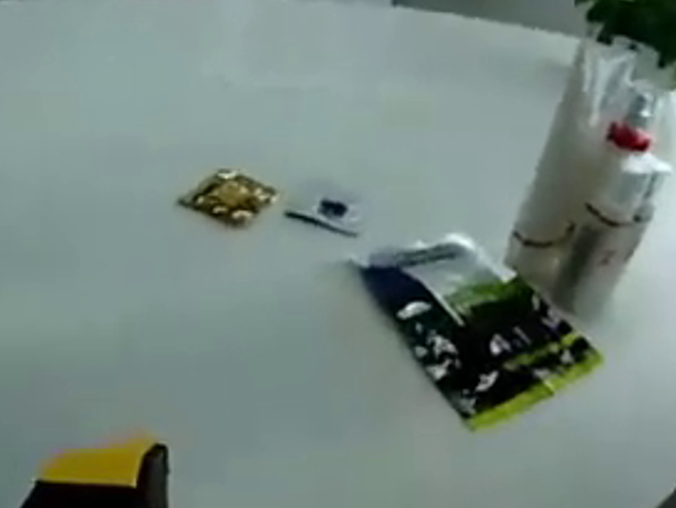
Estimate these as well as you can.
<question>I want to know how far the white table near 68,286 is from the surface at 305,437. [cm]</question>
<answer>~18.1 cm.</answer>
<question>Pick the farther one: the surface at 55,30 or the surface at 105,365.</question>
<answer>The surface at 55,30.</answer>
<question>Is the white table near 68,286 farther from the camera than the surface at 305,437?</question>
<answer>Yes.</answer>
<question>Can you tell how far the surface at 63,358 is from the camera? [cm]</question>
<answer>~26.8 cm.</answer>
<question>What distance separates the surface at 182,174 from the camera? [cm]</question>
<answer>~43.6 cm.</answer>
<question>Please verify whether the lens is less than 10 cm from the surface at 231,333.</question>
<answer>No.</answer>
<question>please estimate depth for the surface at 397,432
[cm]</question>
<answer>~26.8 cm.</answer>
